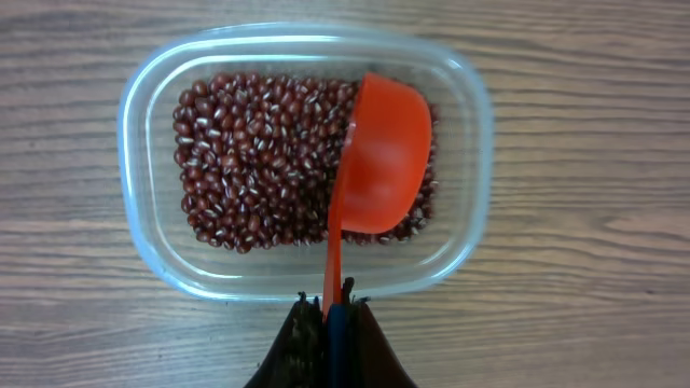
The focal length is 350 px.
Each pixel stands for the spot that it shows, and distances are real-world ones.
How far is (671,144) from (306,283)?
28.5cm

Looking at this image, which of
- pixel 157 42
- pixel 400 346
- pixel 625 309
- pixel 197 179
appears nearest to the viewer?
pixel 197 179

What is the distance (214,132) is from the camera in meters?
0.176

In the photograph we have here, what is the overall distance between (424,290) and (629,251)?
6.59 inches

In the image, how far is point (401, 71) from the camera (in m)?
0.217

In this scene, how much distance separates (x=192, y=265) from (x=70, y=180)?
87mm

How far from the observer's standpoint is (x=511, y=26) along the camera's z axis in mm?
224

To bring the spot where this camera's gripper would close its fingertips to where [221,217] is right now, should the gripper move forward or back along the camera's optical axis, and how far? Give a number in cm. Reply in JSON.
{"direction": "forward", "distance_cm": 9.1}

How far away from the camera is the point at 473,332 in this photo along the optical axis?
26.4cm

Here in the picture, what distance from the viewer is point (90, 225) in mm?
212

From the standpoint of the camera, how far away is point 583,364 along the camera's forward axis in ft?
0.936

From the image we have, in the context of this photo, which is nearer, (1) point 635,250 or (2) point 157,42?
(2) point 157,42

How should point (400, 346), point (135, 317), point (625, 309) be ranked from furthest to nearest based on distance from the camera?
point (625, 309), point (400, 346), point (135, 317)

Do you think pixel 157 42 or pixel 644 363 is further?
pixel 644 363

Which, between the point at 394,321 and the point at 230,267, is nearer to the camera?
the point at 230,267

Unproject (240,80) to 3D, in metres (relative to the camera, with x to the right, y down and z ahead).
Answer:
(-0.052, -0.058, 0.179)

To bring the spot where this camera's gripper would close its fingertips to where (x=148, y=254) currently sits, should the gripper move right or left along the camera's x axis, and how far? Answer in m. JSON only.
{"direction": "left", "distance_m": 0.082}

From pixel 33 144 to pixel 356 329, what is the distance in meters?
0.227

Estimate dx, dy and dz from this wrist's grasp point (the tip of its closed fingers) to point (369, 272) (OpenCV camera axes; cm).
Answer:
(1.9, 2.0, 14.8)

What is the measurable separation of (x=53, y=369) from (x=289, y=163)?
0.210m

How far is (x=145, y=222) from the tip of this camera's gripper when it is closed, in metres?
0.100

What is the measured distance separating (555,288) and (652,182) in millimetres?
107

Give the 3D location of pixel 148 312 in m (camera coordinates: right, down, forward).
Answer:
(-0.127, 0.078, 0.228)

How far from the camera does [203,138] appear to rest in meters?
0.176

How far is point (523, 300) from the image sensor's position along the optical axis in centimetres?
26.5

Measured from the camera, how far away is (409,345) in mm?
259

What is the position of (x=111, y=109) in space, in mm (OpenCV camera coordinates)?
(-134, -48, 202)
